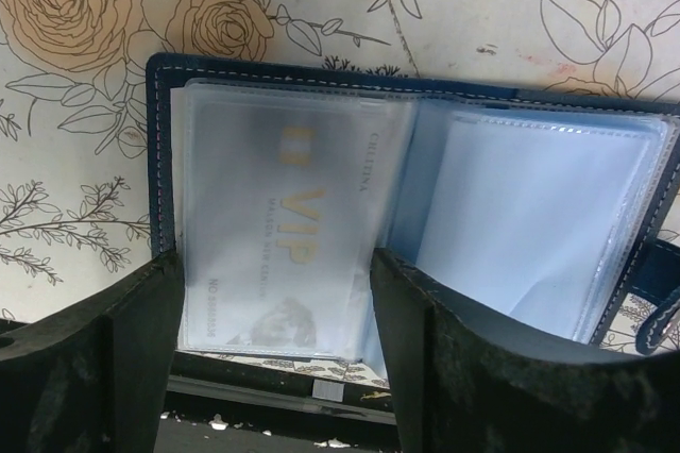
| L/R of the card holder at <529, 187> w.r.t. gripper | right |
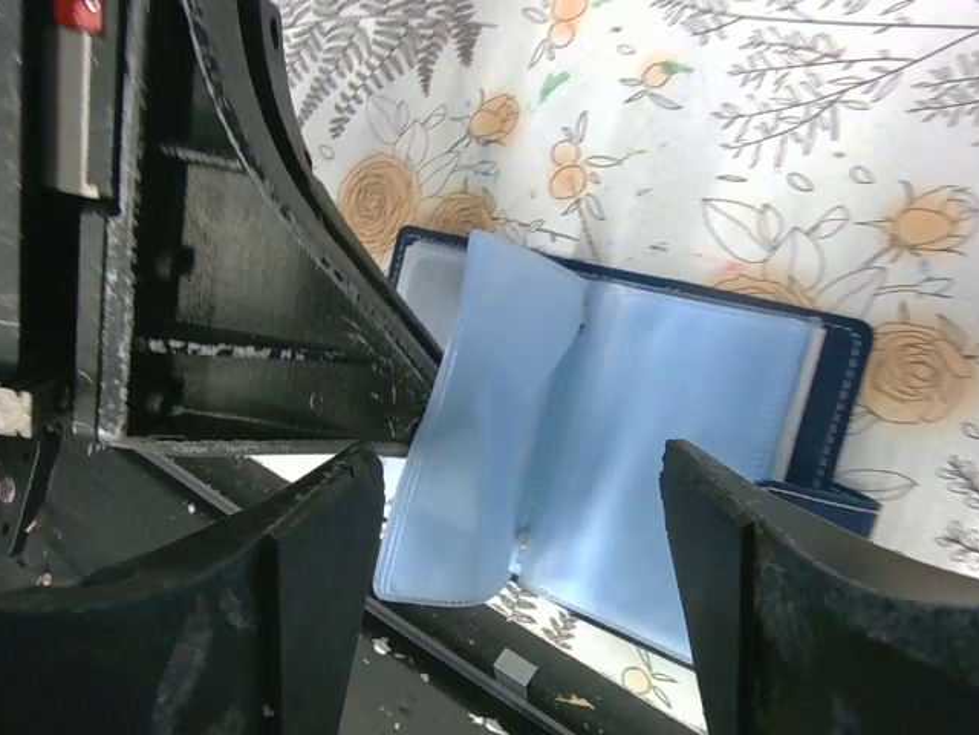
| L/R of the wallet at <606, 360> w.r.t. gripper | right |
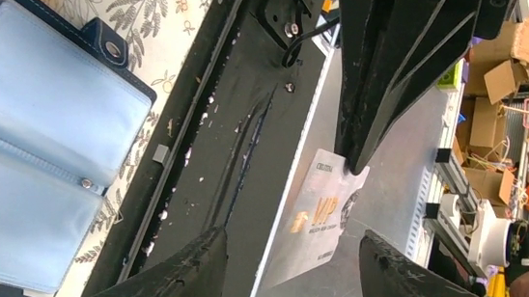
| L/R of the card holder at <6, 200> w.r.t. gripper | left |
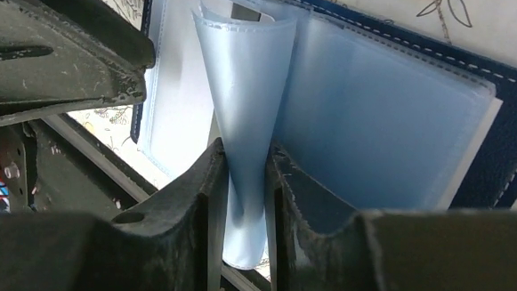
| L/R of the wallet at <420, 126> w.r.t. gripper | right |
